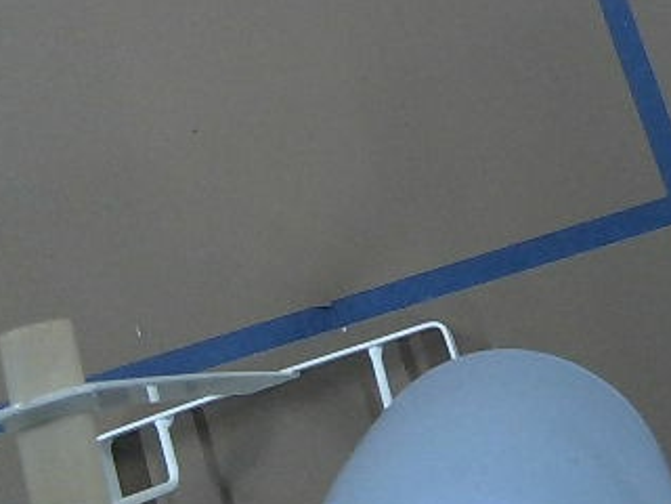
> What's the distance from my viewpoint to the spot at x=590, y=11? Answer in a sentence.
The depth at the spot at x=590, y=11 is 0.347 metres.
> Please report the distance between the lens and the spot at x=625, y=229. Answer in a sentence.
The depth at the spot at x=625, y=229 is 0.337 metres.
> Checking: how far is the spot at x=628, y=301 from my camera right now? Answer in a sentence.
The distance between the lens and the spot at x=628, y=301 is 0.335 metres.
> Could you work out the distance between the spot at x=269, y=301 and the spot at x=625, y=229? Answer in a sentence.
The spot at x=269, y=301 and the spot at x=625, y=229 are 0.131 metres apart.
